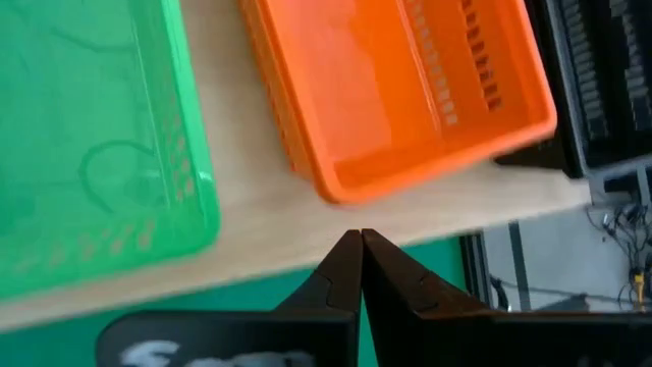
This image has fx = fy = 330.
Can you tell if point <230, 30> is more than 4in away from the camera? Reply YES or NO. YES
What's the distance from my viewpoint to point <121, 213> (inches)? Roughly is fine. approximately 5in
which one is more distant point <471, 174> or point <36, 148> point <471, 174>
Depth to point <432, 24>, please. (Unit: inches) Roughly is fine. approximately 7in
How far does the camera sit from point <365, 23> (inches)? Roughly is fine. approximately 7in
